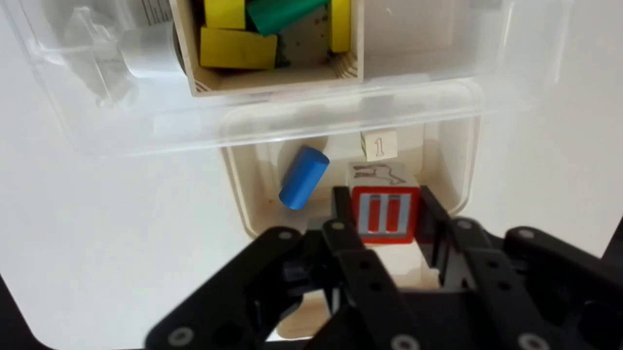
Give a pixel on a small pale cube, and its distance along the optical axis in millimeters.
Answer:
(381, 146), 384 millimeters

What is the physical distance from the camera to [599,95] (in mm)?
380

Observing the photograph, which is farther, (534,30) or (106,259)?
(106,259)

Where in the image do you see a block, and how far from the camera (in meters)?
(385,214), 0.157 meters

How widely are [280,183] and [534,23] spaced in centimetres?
29.2

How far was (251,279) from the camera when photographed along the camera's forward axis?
3.79 inches

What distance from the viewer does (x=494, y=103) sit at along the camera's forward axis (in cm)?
37.0

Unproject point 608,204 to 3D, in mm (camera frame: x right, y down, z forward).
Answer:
(374, 36, 455)

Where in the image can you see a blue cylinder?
(304,177)

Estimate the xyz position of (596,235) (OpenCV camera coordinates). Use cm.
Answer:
(37.8, 7.9, 47.9)

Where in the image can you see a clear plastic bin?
(122, 141)

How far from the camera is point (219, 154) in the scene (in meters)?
0.373

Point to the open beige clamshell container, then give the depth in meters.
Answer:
[265, 216], 0.391 meters

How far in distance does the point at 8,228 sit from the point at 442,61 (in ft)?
1.621

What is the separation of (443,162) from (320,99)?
16.4 centimetres

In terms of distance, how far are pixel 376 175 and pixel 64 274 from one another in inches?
17.39

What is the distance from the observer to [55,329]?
477 millimetres

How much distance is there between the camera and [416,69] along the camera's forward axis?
1.135 ft

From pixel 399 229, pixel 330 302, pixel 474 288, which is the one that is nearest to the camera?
pixel 474 288

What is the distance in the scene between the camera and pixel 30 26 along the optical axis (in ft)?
0.990

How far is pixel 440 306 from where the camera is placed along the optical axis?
0.090 metres

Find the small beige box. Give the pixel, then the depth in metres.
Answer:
(292, 83), 0.279 metres

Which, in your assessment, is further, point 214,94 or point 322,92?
point 322,92
